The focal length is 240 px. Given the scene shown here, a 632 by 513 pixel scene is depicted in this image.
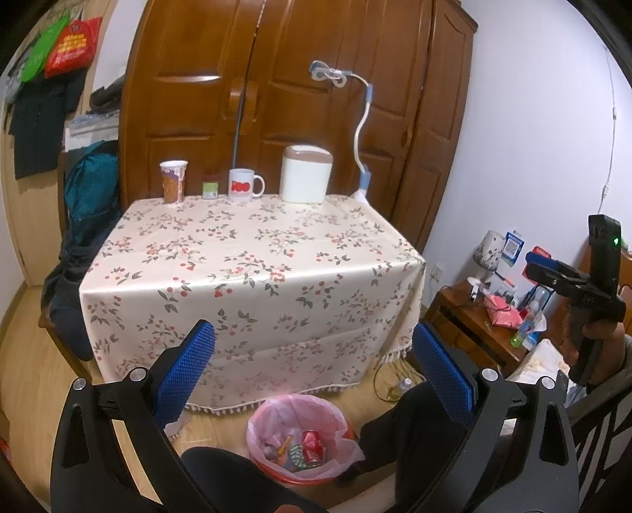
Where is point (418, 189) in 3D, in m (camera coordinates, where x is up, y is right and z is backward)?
(0.370, 0.562, -1.177)

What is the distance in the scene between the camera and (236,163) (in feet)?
2.473

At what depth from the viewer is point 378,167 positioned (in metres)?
1.011

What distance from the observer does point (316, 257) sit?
51.6cm

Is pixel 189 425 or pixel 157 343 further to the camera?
pixel 189 425

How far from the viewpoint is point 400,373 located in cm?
112.6

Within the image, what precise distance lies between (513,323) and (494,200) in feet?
2.211

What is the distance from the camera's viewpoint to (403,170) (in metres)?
1.077

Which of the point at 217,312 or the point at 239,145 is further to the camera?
the point at 239,145

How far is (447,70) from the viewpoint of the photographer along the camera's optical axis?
0.831m

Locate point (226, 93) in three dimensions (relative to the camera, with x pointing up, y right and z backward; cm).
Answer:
(52.7, -27.8, -61.0)

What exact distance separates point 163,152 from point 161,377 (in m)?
0.804

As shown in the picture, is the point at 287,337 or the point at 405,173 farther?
the point at 405,173

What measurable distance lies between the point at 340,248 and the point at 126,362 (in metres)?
0.578

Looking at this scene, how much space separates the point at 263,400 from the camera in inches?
25.84

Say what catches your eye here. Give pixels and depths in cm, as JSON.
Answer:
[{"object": "white mug", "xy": [242, 186], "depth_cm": 71.3}, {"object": "wooden wardrobe", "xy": [300, 79], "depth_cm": 67.3}, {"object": "crushed red can", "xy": [313, 446], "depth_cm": 66.6}, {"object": "pink bag", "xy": [257, 428], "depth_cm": 58.7}, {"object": "floral tablecloth", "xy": [253, 272], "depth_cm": 42.9}, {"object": "paper cup", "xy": [174, 182], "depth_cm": 60.5}]

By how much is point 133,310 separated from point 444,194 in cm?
157.7

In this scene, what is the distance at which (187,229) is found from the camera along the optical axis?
1.730 ft
